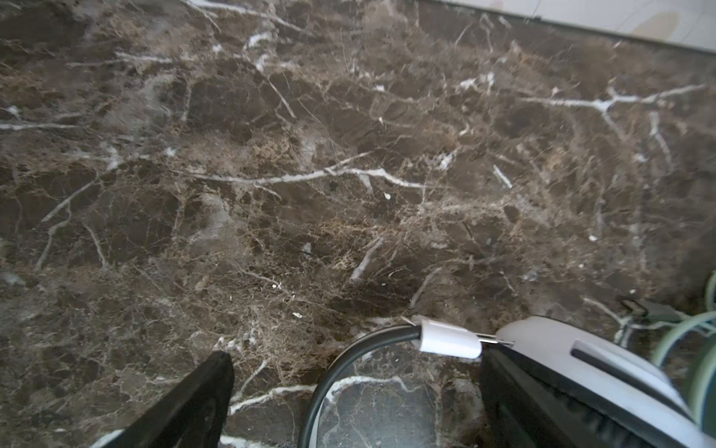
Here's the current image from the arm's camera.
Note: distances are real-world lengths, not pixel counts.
<question>What distance is there between the spot at pixel x=238, y=275 and the spot at pixel x=567, y=130? A rough figure will do.</question>
<answer>35 centimetres</answer>
<question>Depth estimate for the spot at pixel x=238, y=275, please. A rough figure will do.</question>
<answer>20 centimetres</answer>
<question>which is deeper the spot at pixel x=470, y=50 or the spot at pixel x=497, y=383</question>
<answer>the spot at pixel x=470, y=50</answer>
<question>Could you estimate how far the spot at pixel x=567, y=130 is from the camera? A rough figure will do.</question>
<answer>27 centimetres</answer>
<question>Give an estimate of the distance between the spot at pixel x=175, y=406 and the spot at pixel x=497, y=383. A rough figure will do.</question>
<answer>9 centimetres</answer>
<question>The spot at pixel x=175, y=406 vs the spot at pixel x=553, y=78, which is nearer the lens?</question>
<answer>the spot at pixel x=175, y=406</answer>
